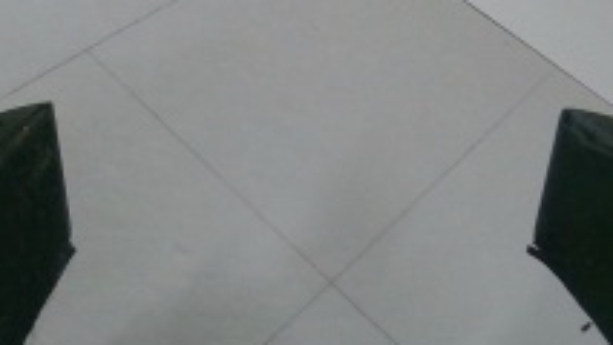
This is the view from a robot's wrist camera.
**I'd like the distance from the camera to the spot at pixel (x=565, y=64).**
19.6 cm

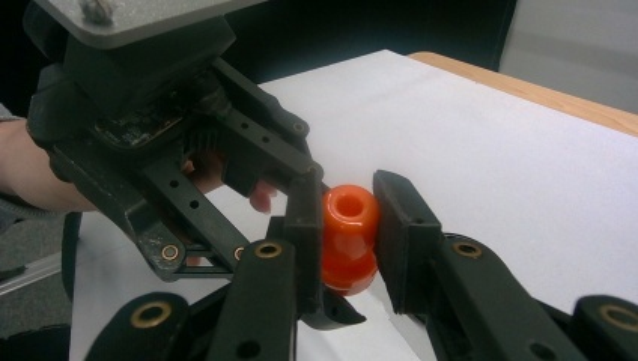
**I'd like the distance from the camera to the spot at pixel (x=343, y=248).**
9.2 cm

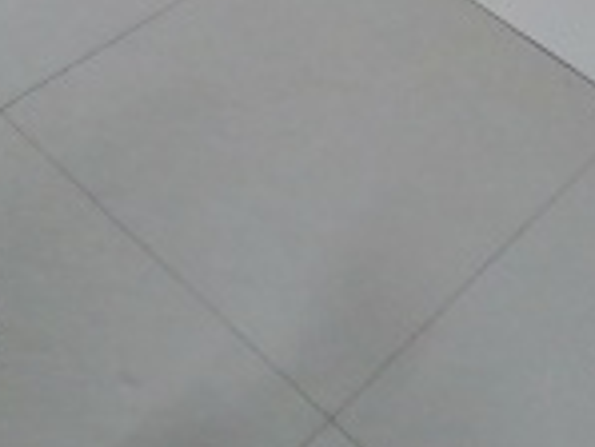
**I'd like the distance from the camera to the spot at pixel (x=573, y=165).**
18.7 cm

